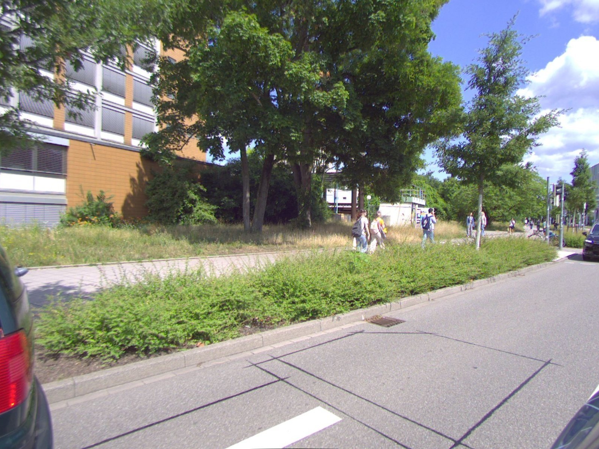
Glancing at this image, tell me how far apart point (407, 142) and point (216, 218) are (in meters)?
12.7

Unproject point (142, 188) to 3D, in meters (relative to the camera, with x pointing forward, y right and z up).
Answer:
(22.91, -9.70, 2.16)

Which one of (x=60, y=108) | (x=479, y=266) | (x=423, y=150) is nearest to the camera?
(x=60, y=108)

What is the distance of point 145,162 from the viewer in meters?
22.9

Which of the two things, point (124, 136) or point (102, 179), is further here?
point (124, 136)

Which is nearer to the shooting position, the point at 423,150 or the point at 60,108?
the point at 60,108

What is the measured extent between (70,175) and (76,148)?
4.64 feet

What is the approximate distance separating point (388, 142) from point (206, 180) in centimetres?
1494

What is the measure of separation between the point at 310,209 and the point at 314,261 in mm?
21372

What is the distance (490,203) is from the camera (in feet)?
140

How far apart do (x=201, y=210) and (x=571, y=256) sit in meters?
19.2

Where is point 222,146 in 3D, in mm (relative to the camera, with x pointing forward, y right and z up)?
(15449, -3225, 3133)

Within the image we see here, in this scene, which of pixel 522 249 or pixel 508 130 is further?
pixel 522 249

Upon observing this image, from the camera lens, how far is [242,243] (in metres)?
13.9

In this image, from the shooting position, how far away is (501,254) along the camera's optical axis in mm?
11297

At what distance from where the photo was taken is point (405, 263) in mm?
7423

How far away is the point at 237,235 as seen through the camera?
15.5m

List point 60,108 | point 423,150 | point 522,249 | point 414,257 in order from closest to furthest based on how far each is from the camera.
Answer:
point 60,108, point 414,257, point 522,249, point 423,150

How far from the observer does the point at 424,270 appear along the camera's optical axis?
25.1 ft

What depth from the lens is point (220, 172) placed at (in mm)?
26303

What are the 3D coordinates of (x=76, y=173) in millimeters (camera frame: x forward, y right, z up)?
(19356, -11660, 2566)

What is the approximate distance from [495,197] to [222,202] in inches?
1289

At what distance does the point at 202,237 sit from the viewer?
14.1m
